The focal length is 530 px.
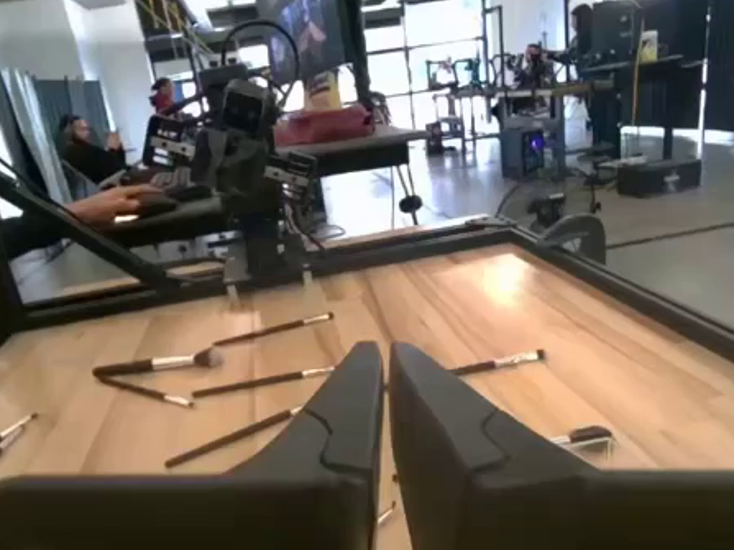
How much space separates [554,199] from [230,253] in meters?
2.375

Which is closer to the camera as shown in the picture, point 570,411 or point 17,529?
point 17,529

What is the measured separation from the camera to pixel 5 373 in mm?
583

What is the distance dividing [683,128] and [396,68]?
241.8cm

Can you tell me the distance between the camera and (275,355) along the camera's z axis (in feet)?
1.805

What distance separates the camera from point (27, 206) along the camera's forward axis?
26.23 inches

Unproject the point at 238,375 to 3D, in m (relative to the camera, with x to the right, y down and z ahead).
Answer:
(-0.126, 0.099, 0.517)

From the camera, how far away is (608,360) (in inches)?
18.43

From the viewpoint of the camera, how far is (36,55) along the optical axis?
4193mm

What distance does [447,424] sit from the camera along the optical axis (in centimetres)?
7.3

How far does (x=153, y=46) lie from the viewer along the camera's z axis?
14.442 feet

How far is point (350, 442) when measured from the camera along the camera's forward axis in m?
0.065

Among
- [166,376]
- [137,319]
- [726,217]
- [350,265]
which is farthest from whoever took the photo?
[726,217]

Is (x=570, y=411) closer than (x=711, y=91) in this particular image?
Yes

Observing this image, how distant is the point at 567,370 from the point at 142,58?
4.861 meters

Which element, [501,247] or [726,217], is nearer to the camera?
[501,247]

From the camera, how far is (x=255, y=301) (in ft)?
2.292

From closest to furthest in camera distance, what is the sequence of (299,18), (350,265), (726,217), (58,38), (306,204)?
(306,204)
(350,265)
(299,18)
(726,217)
(58,38)

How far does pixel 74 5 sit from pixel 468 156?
3633mm

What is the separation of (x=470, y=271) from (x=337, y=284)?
0.582 ft

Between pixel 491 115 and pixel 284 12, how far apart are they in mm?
3844

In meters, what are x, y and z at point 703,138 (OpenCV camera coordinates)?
(2.756, -1.118, 4.508)

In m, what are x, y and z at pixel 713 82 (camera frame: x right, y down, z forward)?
(2.782, -1.545, 4.421)
